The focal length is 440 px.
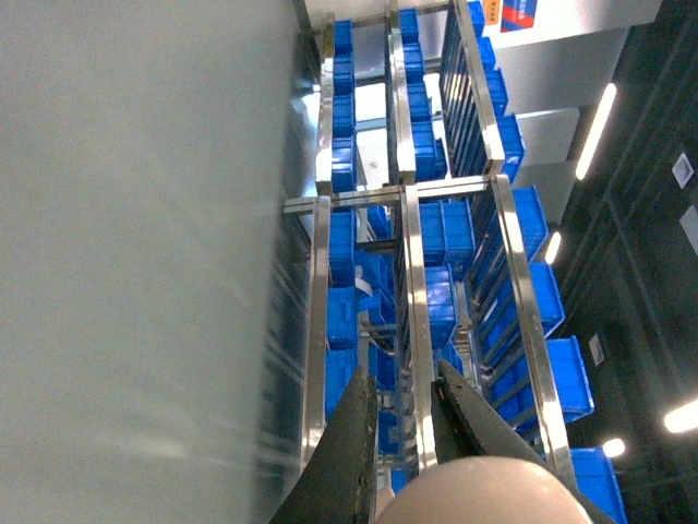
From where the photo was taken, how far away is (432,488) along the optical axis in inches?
2.91

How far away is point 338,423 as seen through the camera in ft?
0.263

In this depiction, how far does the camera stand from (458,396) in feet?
0.271

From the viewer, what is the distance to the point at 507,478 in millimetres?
63

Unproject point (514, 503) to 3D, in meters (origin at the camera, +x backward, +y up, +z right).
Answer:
(-0.059, -0.032, 0.021)

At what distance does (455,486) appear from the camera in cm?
8.3

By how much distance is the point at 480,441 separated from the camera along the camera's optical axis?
0.070 meters

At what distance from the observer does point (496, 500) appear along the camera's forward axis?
0.064 metres

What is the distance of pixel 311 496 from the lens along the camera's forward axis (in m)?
0.061

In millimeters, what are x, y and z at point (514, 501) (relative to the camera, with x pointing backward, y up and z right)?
(-59, -31, 21)

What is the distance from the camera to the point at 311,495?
0.061m

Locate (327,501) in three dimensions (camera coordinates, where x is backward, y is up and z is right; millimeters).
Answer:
(-60, -31, -4)
